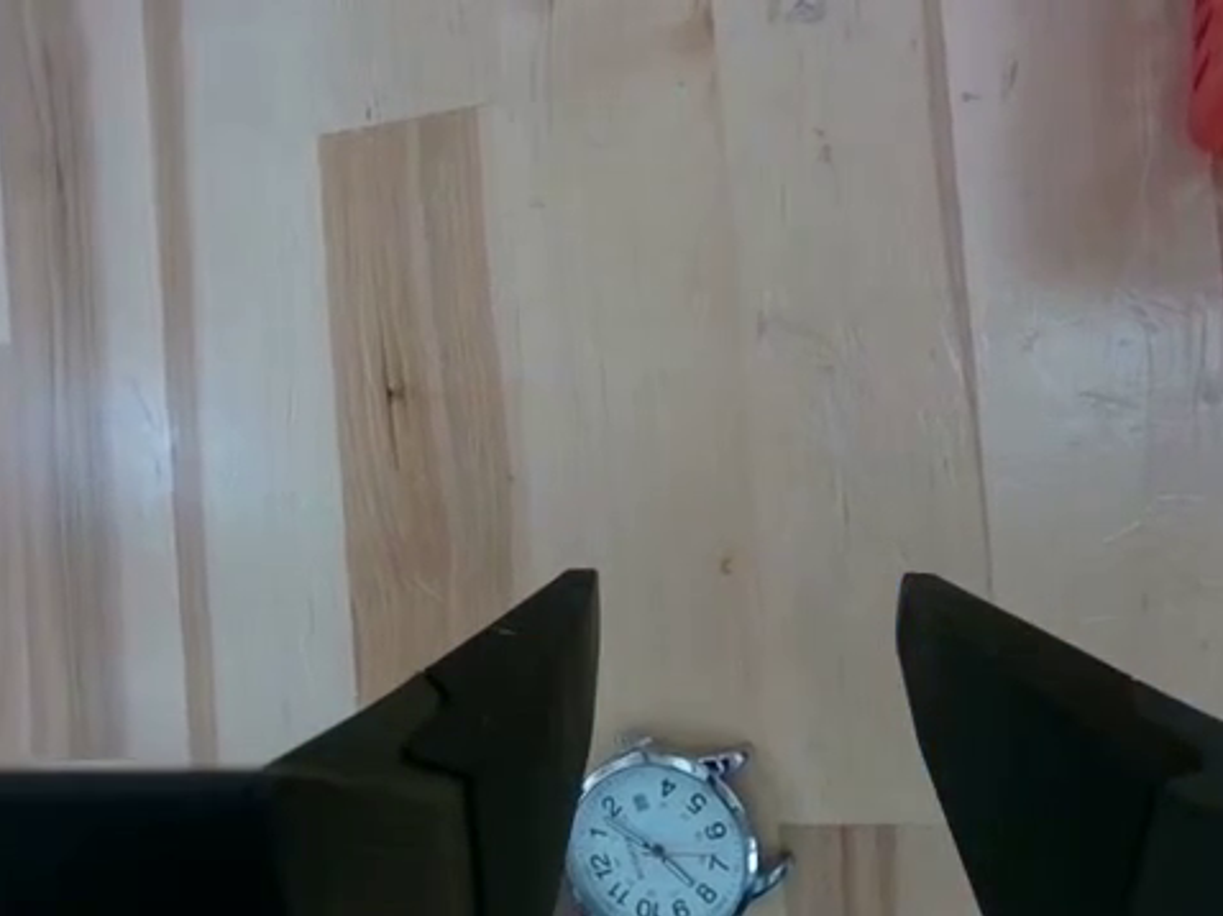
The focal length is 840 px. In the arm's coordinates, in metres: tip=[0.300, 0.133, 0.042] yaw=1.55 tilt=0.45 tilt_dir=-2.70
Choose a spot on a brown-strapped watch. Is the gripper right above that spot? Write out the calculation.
Brown-strapped watch: at (669, 840)
Going straight down, the gripper lands at: (787, 572)
Error right in the image ≈ -0.022 m
Error up in the image ≈ -0.050 m
Image right, in the arm's axes = (cos(yaw), sin(yaw)) = (cos(1.55), sin(1.55)) = (0.021, 1.000)
Image up, in the arm's axes = (-sin(yaw), cos(yaw)) = (-1.000, 0.021)
Move = error right * image right + error up * image up = -0.022 * (0.021, 1.000) + (-0.050) * (-1.000, 0.021) = (0.050, -0.023) m
Target = tip + move = (0.300, 0.133) + (0.050, -0.023) = (0.350, 0.110) m
Length of the move = sqrt(0.050^2 + (-0.023)^2) = 0.055 m
Lined up (within 0.02 m)? 0.055 >= 0.02, so no
